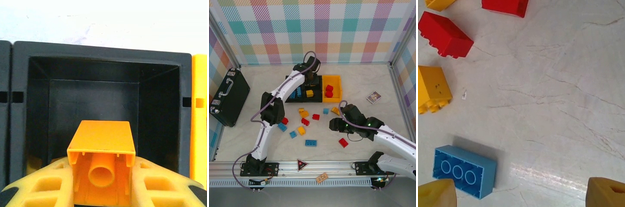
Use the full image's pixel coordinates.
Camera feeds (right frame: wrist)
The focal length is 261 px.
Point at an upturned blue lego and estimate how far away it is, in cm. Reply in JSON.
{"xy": [465, 170], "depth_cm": 24.8}
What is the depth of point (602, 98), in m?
0.201
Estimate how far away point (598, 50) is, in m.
0.201
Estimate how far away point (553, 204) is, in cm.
22.4
